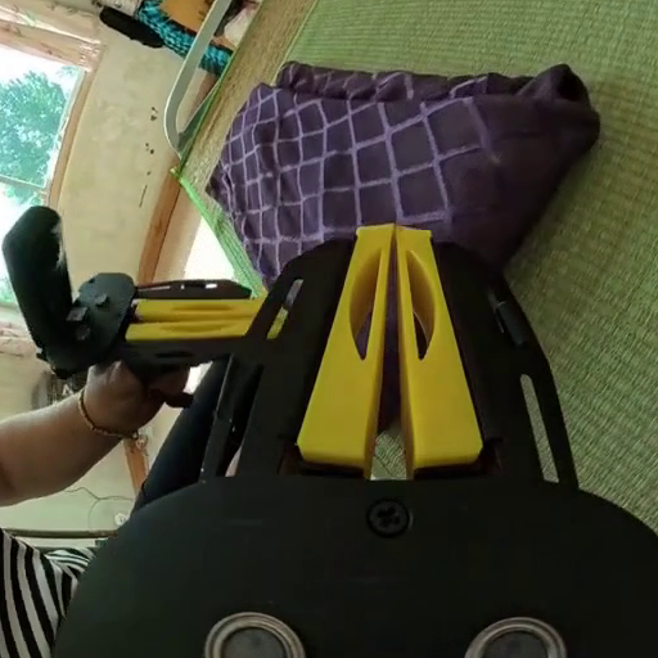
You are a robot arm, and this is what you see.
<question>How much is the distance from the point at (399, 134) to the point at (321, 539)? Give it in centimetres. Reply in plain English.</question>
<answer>distance from the point at (399, 134) to the point at (321, 539) is roughly 18.9 centimeters</answer>
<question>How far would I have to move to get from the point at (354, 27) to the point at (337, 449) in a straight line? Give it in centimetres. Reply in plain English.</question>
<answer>Straight-line distance, the point at (354, 27) to the point at (337, 449): 37.7 centimeters.</answer>
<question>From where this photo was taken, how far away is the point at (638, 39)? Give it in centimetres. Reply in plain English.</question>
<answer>Seen from the camera, the point at (638, 39) lies at a depth of 9.7 centimeters.</answer>
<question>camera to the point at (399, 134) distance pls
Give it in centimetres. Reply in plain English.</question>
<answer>The image puts the point at (399, 134) at a depth of 17.5 centimeters.</answer>
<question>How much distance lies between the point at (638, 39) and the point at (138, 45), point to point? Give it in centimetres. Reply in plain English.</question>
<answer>The point at (638, 39) and the point at (138, 45) sit about 237.9 centimeters from each other.</answer>
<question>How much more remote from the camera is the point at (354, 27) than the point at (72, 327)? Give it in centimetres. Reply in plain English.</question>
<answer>From the camera, the point at (354, 27) is more distant than the point at (72, 327) by 6.9 centimeters.</answer>
